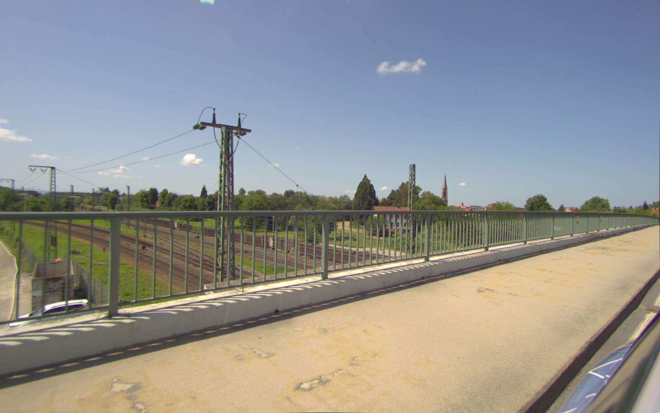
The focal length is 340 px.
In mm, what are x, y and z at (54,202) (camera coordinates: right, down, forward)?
(-35566, -50, 44753)

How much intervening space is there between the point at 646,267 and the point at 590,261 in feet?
3.22

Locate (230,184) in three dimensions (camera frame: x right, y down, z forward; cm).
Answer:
(-450, -80, 1620)

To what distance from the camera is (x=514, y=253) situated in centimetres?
839

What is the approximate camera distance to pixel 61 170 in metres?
45.6

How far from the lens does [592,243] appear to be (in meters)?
11.9

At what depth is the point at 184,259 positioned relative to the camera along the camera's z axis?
51.8 metres

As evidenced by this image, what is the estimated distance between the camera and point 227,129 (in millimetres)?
16136

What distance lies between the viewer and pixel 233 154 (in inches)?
643

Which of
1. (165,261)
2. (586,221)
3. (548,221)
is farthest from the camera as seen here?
(165,261)

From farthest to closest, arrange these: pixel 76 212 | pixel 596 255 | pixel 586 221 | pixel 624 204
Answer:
1. pixel 624 204
2. pixel 586 221
3. pixel 596 255
4. pixel 76 212

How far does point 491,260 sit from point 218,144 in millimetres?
12539

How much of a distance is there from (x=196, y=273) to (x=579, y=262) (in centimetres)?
4167

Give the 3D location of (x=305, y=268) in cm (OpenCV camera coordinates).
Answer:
(-287, 889, 4769)

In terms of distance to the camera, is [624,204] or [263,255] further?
[624,204]

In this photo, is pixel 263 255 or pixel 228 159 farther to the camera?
pixel 263 255

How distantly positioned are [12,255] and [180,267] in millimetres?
24522

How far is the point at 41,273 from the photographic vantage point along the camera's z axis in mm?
30629

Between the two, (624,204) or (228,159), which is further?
(624,204)

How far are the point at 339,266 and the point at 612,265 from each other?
4436cm

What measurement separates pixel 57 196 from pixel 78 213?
53.2 m

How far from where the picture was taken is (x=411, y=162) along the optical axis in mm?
29315

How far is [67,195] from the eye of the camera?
149 ft
